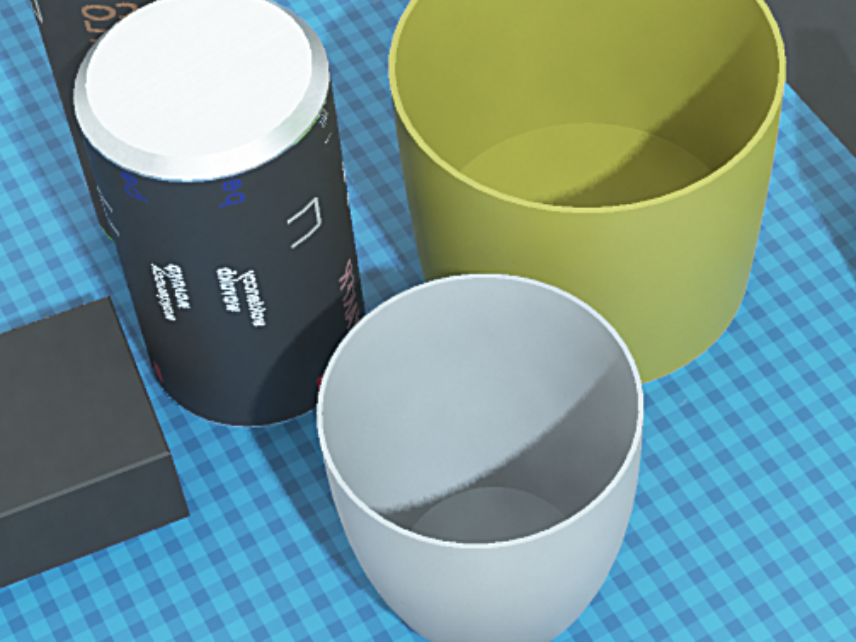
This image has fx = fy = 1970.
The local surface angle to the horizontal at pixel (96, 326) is 0°.
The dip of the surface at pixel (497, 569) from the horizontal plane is 89°.
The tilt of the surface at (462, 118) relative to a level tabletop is 86°.
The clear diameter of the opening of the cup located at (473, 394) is 8 cm.
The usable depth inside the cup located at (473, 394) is 8 cm.
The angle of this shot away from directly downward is 36°.
